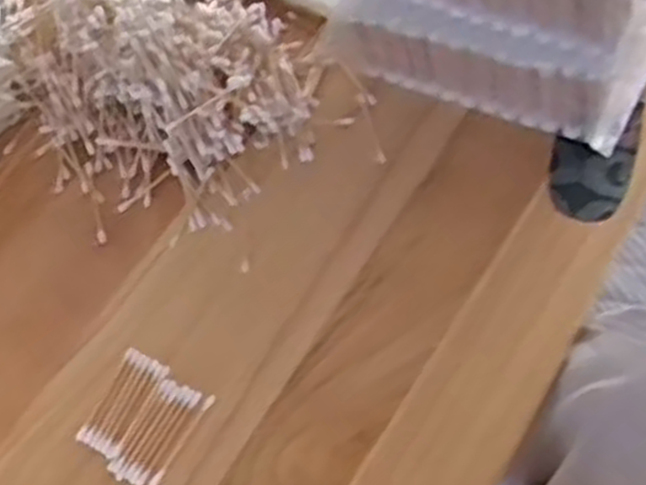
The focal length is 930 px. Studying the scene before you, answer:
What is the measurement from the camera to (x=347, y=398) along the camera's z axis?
23.97 inches

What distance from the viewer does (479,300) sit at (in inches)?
25.08

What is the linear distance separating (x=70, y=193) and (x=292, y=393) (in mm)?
233

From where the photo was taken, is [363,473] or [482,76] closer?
[363,473]

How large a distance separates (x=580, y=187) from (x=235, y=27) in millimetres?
284

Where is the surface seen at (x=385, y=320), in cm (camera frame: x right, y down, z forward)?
(4.3, 5.4, 64.0)

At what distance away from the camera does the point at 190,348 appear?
628 millimetres

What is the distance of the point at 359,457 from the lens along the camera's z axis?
58.1 centimetres

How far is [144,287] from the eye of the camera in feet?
2.128

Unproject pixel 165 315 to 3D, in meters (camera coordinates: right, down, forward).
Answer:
(-0.109, 0.051, 0.638)

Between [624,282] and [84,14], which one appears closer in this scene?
[84,14]

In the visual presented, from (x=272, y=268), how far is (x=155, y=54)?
0.176 m

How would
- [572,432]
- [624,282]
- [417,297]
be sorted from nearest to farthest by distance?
[572,432] < [417,297] < [624,282]

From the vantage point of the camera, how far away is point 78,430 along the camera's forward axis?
1.958 ft

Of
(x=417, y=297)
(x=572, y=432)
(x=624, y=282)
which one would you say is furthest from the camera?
(x=624, y=282)

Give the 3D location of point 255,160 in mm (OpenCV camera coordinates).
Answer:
(-52, -62, 708)

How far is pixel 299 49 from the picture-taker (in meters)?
0.747

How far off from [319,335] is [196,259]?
10.6 centimetres

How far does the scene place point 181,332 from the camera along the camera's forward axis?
24.90 inches

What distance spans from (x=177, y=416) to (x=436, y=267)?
20.5cm

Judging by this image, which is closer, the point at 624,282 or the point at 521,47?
the point at 521,47

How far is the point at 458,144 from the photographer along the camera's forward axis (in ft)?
2.291

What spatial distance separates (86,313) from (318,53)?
10.87 inches
